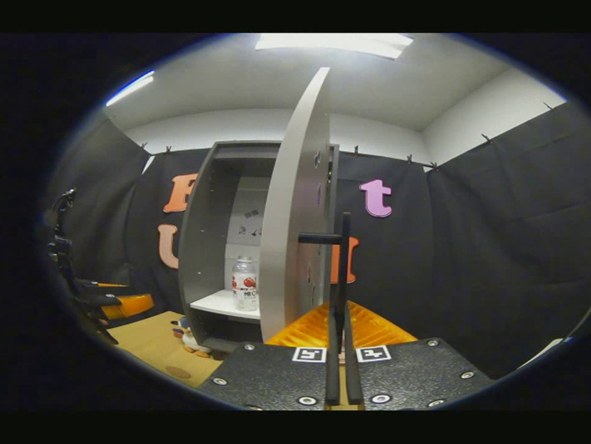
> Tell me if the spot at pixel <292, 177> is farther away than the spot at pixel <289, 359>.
Yep
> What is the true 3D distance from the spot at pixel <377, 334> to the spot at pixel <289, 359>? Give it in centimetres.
4.5
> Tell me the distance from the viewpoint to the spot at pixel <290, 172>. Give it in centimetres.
11.5
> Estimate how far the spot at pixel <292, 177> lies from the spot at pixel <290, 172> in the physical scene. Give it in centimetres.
0.4
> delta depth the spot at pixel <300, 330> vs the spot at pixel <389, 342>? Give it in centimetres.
2.2
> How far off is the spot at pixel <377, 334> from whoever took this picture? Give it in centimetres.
7.2
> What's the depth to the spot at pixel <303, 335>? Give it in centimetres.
7.8
